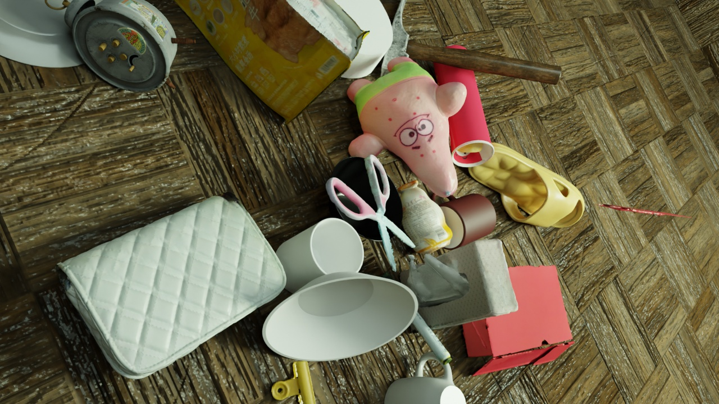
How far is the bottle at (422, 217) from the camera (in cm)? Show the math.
Edges: (406, 183), (436, 250)
True span across the view ≈ 11.0 cm
Span in pixels = √((436 − 406)² + (250 − 183)²) = 73 px
Focal length ≈ 520 px
Depth = focal length × true span / span in pixels = 520 × 11.0 / 73 = 78.4 cm
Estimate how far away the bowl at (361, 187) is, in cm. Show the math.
Edges: (362, 158), (362, 237)
True span across the view ≈ 10.9 cm
Span in pixels = 237 − 158 = 79 px
Depth = focal length × true span / span in pixels = 520 × 10.9 / 79 = 71.7 cm
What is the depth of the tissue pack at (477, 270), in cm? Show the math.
Edges: (418, 309), (512, 284)
True span across the view ≈ 12.6 cm
Span in pixels = √((512 − 418)² + (309 − 284)²) = 97 px
Depth = focal length × true span / span in pixels = 520 × 12.6 / 97 = 67.5 cm
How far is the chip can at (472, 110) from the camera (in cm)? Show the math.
Edges: (454, 66), (476, 166)
True span across the view ≈ 17.7 cm
Span in pixels = √((476 − 454)² + (166 − 66)²) = 102 px
Depth = focal length × true span / span in pixels = 520 × 17.7 / 102 = 90.2 cm
